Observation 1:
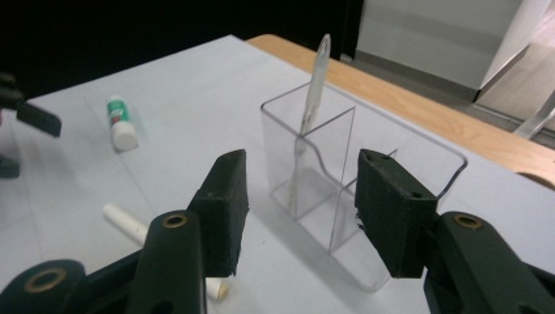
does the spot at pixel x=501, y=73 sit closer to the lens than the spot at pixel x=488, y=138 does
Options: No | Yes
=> No
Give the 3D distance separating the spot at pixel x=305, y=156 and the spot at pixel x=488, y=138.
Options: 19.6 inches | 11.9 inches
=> 11.9 inches
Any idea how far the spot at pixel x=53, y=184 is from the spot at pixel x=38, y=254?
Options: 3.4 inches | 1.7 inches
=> 3.4 inches
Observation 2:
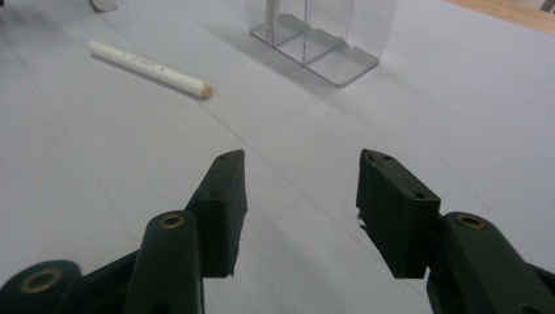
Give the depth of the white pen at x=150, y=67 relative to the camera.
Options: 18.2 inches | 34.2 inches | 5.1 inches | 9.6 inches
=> 9.6 inches
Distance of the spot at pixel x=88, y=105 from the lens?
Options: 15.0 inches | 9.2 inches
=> 9.2 inches
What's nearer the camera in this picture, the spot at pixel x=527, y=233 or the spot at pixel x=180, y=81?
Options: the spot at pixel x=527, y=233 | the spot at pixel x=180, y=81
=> the spot at pixel x=527, y=233
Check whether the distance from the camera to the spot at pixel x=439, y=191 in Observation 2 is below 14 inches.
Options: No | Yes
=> Yes
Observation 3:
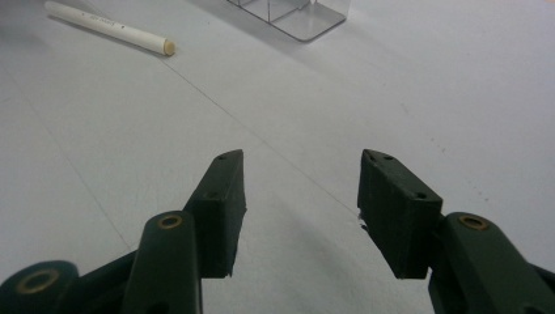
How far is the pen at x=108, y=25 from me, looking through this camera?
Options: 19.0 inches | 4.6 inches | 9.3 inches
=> 9.3 inches
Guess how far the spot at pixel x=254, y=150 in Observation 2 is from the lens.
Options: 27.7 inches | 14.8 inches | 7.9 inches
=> 7.9 inches
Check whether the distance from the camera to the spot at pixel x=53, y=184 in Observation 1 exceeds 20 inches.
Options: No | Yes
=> No
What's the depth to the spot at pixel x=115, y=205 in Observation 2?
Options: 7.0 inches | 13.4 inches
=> 7.0 inches
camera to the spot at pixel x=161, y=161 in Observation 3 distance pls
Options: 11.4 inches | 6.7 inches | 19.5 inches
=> 6.7 inches
